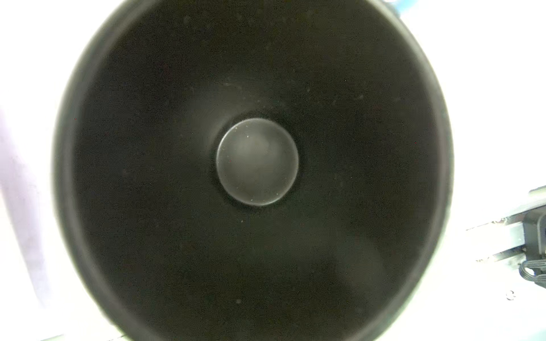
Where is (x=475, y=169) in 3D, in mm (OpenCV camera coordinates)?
(180, 3, 167)

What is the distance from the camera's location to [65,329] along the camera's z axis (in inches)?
5.21

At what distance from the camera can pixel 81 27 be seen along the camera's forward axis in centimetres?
12.4

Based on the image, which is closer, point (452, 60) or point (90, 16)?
point (90, 16)

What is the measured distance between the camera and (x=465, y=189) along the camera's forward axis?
16.7cm

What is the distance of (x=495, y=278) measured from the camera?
7.07 inches

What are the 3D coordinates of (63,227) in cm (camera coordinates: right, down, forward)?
(-4.8, 1.3, 4.4)

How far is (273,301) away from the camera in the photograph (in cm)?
6.9

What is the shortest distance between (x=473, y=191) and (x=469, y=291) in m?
0.088

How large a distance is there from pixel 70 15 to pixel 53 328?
0.641ft

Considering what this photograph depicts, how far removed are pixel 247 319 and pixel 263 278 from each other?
0.020 metres

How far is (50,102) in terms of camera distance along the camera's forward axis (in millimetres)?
124

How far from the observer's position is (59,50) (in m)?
0.123

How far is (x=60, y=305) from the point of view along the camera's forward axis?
0.131m

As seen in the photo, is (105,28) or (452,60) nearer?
(105,28)

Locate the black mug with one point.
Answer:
[256,162]

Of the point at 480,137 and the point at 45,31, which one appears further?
the point at 480,137
